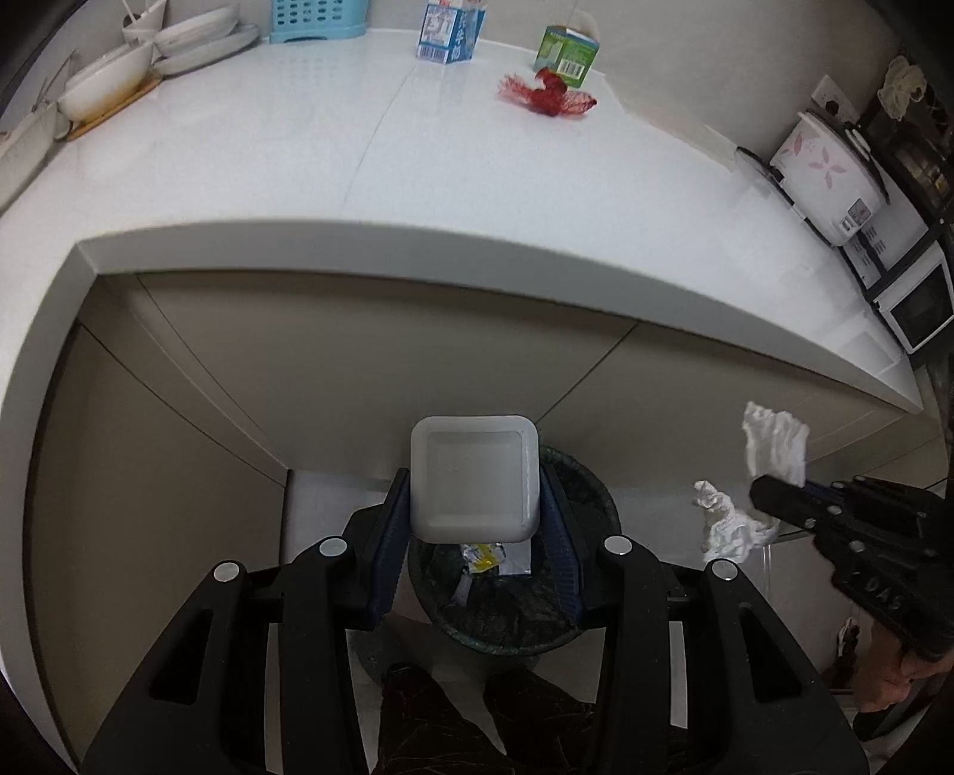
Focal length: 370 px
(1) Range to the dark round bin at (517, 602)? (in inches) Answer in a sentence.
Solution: In this image, the depth of the dark round bin at (517, 602) is roughly 21.1 inches.
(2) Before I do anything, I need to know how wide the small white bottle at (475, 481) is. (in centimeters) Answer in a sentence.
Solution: The real width of the small white bottle at (475, 481) is roughly 3.9 centimeters.
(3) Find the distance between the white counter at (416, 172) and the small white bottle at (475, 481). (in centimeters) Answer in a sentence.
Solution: The actual distance between the white counter at (416, 172) and the small white bottle at (475, 481) is close to 16.6 centimeters.
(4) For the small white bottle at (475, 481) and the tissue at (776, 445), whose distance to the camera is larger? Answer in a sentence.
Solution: Ranking the small white bottle at (475, 481) and the tissue at (776, 445) by depth, the farther comes out as the tissue.
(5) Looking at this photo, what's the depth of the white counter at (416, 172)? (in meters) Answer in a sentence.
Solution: From the lens, the white counter at (416, 172) is about 0.176 meters away.
